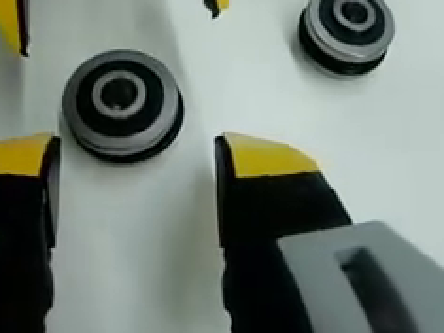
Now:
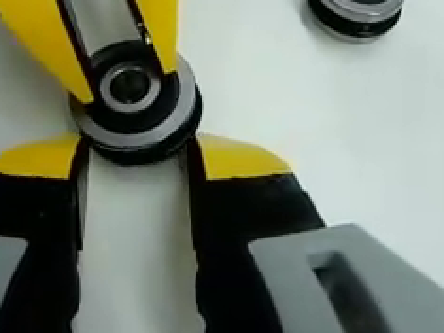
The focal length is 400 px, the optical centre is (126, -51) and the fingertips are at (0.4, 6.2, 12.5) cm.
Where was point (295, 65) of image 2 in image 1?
[285, 92]
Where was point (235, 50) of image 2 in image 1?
[232, 71]
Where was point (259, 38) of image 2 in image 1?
[254, 64]
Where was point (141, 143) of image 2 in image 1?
[128, 147]
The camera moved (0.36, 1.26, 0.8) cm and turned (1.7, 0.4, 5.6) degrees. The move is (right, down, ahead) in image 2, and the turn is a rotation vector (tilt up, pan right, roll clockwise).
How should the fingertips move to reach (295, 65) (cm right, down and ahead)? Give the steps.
Same point in image 1: (285, 92)
Lens distortion: too large to triangulate
Depth ≈ 13.6 cm
Right of the camera ≈ 6.3 cm
Down from the camera ≈ 4.3 cm
From the fingertips = (right, down, depth) - fingertips = (6.3, 4.3, 13.6) - (0.4, 6.2, 12.5) = (5.9, -1.9, 1.1) cm
Between the fingers? no
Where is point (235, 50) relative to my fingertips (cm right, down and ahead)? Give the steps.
Same point in image 1: (232, 71)
Lens distortion: too large to triangulate
Depth ≈ 14.7 cm
Right of the camera ≈ 4.2 cm
Down from the camera ≈ 3.9 cm
From the fingertips = (right, down, depth) - fingertips = (4.2, 3.9, 14.7) - (0.4, 6.2, 12.5) = (3.8, -2.3, 2.2) cm
Between the fingers? no
